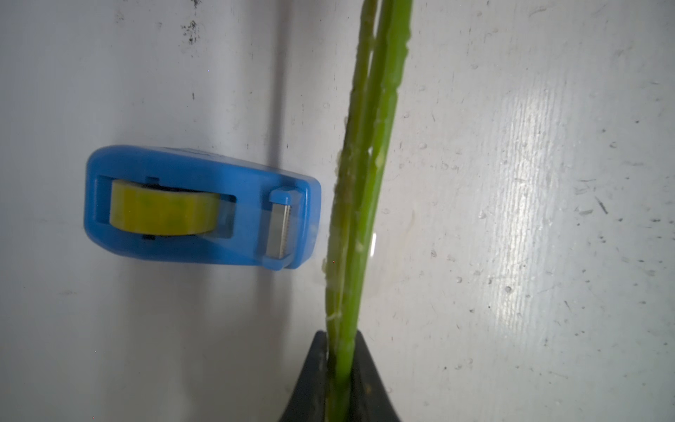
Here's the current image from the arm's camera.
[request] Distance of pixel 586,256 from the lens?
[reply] 13.8 cm
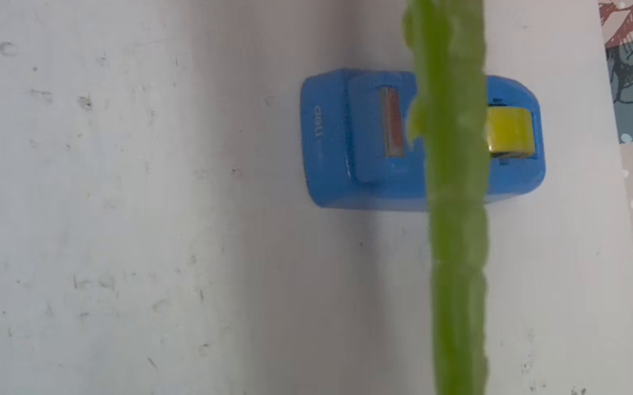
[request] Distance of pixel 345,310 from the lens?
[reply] 23.5 cm
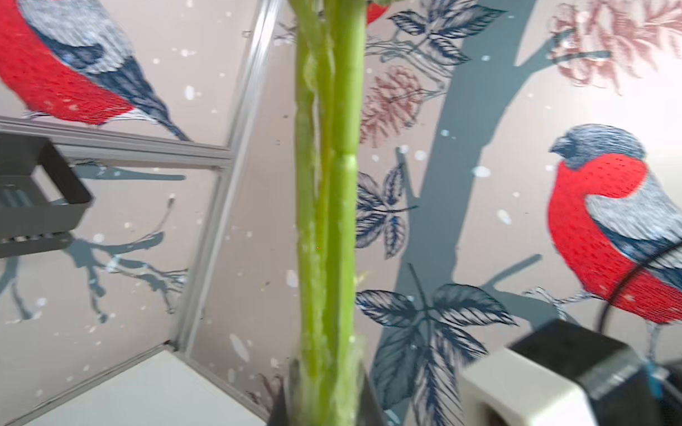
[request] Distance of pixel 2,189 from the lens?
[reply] 41.8 cm
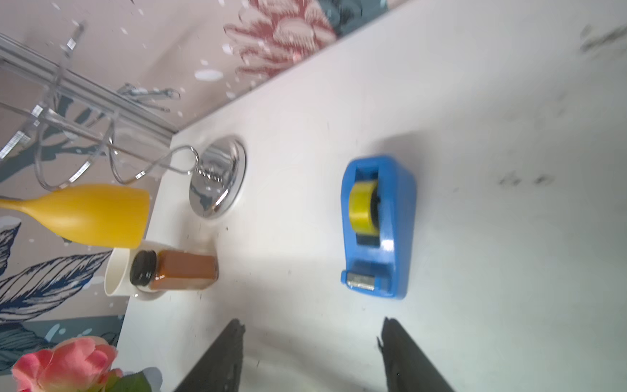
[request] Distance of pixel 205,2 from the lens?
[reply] 37.9 cm
